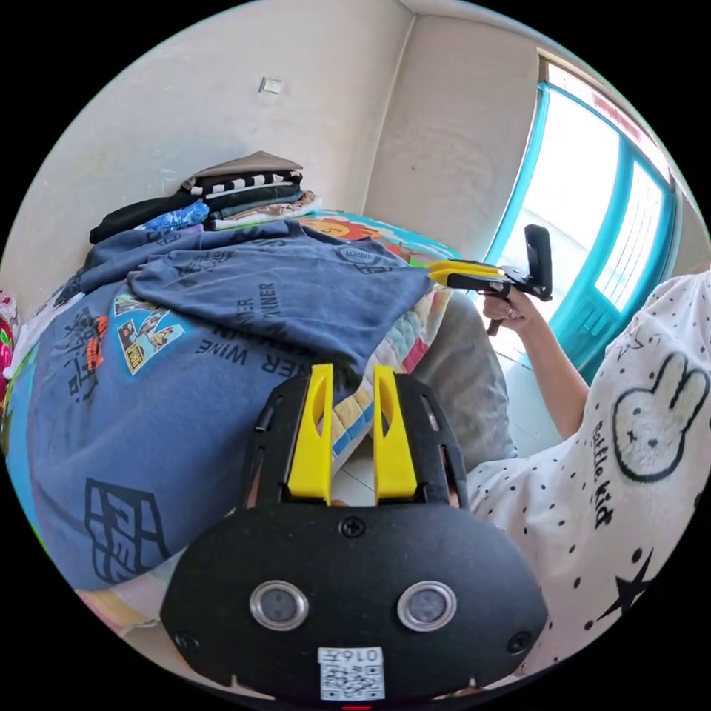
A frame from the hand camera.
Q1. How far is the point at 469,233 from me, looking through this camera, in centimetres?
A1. 142.3 centimetres.

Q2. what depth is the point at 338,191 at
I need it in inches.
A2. 57.8 inches.

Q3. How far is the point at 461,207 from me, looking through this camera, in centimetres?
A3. 133.7 centimetres.

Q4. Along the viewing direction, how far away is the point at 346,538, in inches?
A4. 1.7 inches.

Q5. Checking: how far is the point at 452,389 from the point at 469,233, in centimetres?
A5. 168.0 centimetres.

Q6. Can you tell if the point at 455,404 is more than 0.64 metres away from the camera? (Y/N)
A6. N.

